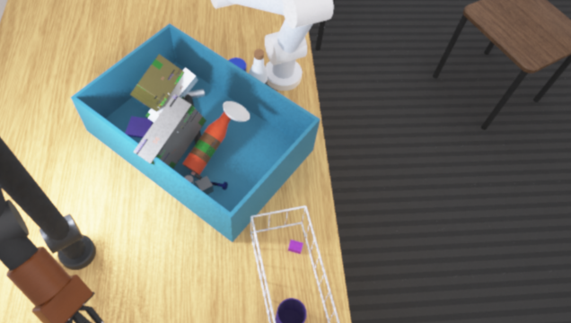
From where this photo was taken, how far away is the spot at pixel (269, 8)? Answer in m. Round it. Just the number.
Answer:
1.4
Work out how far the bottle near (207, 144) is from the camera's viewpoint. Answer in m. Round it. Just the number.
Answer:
1.4
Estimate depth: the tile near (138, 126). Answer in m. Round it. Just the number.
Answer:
1.5
